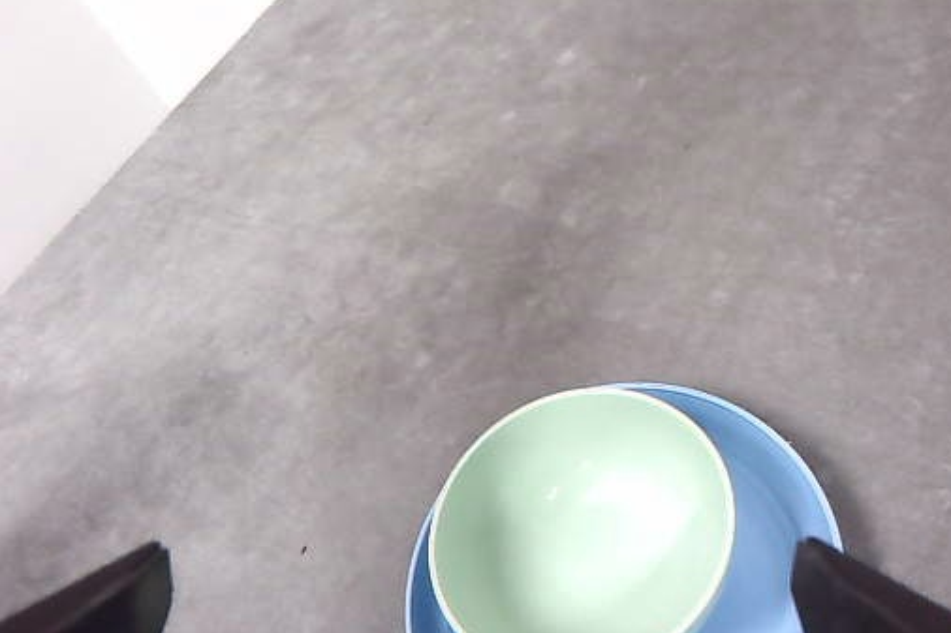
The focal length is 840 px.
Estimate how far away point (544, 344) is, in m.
0.504
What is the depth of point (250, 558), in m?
0.493
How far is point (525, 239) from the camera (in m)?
0.563
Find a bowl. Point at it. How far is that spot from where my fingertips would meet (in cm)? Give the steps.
Where the fingertips would meet: pixel (487, 566), depth: about 12.3 cm
Bowl: pixel (581, 534), depth: about 41.9 cm
Forward = object depth - fingertip depth = 41.9 - 12.3 = 29.6 cm
Right of the fingertips: about 4.9 cm
Down from the fingertips: about 5.5 cm
Distance = sqrt(forward^2 + right^2 + down^2) = sqrt(29.6^2 + 4.9^2 + 5.5^2) = 30.5 cm
